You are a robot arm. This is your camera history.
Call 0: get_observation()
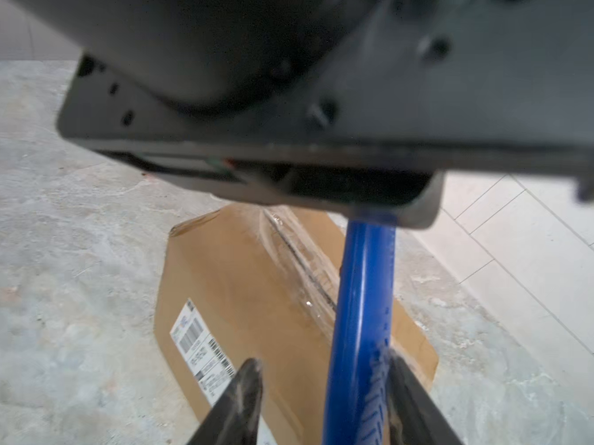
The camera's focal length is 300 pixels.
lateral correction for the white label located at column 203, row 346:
left
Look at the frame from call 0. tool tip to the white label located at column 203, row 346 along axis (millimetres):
86
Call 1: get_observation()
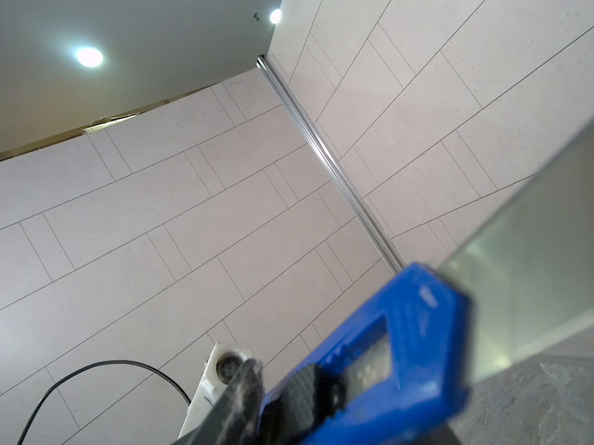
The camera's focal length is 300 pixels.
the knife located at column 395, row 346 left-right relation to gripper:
right
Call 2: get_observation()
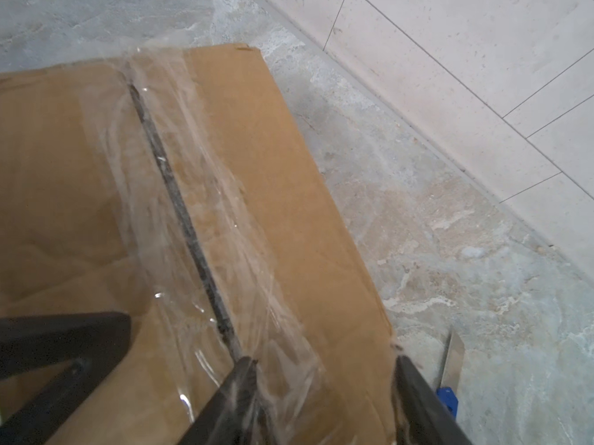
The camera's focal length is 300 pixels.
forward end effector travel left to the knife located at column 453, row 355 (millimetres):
147
